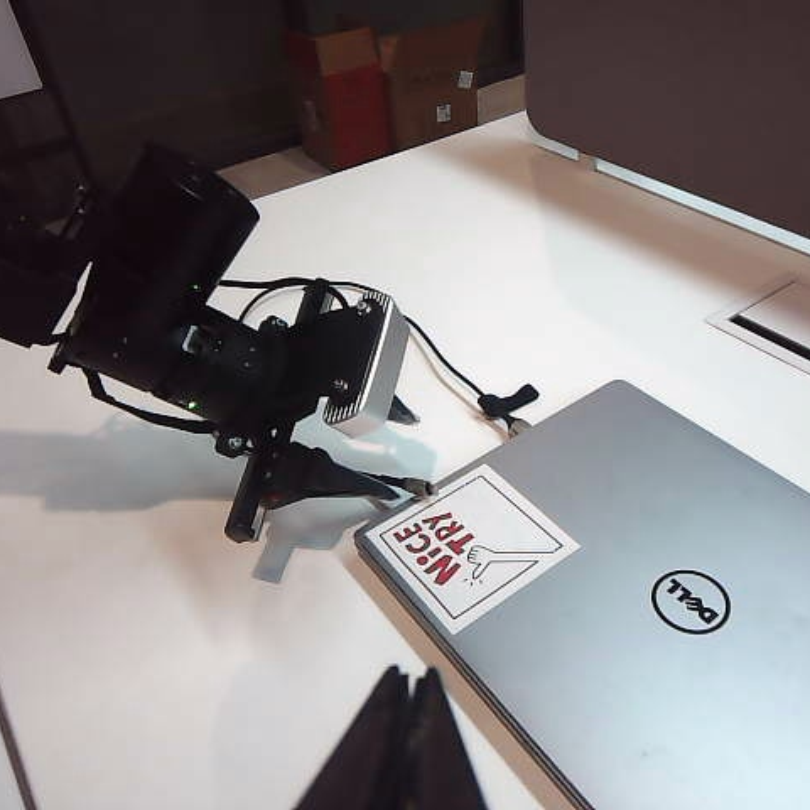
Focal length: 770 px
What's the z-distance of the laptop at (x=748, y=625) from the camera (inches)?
Approximately 15.5 inches
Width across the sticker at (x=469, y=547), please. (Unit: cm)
Approximately 8.8 centimeters
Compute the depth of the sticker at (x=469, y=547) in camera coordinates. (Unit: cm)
Approximately 44.2 centimeters
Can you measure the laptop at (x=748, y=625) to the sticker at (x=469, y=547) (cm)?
Approximately 15.4 centimeters
